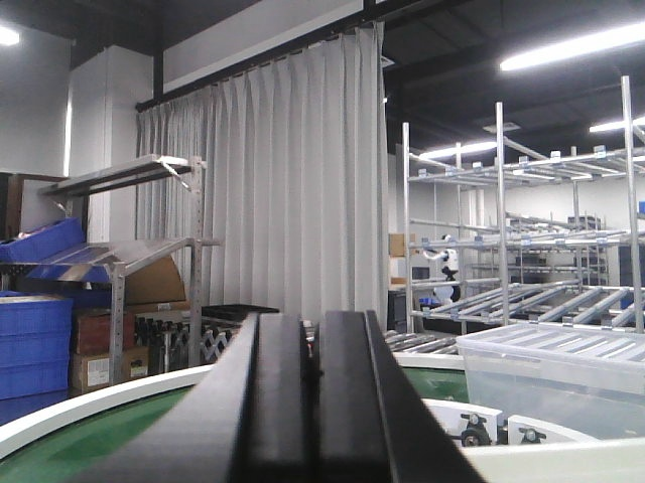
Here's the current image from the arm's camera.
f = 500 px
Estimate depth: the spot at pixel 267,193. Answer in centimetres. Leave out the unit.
362.6
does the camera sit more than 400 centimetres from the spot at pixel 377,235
No.
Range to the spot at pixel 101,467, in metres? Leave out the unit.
0.065
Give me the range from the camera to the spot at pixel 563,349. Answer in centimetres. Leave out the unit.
110.8
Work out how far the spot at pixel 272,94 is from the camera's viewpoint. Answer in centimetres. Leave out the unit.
376.9
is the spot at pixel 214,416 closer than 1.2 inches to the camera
No.
